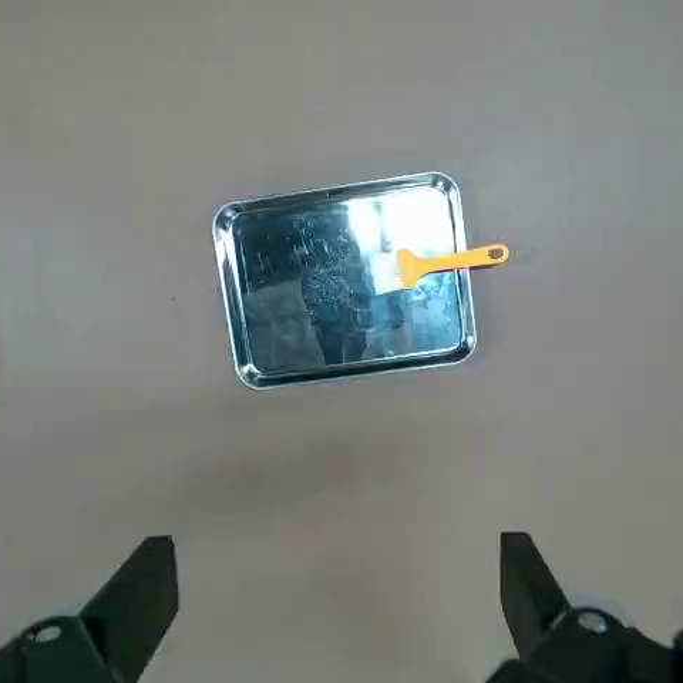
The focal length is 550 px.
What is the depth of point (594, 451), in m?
0.620
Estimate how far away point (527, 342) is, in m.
0.609
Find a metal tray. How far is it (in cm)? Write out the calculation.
Position in the image: (306, 316)
Endpoints: (332, 188), (358, 374)
Size in the image = √((358 − 332)² + (374 − 188)²) = 188 px
True size ≈ 20.5 cm
Depth = focal length × true size ÷ size in the image = 550 × 20.5 ÷ 188 = 60.0 cm
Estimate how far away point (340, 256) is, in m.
0.604
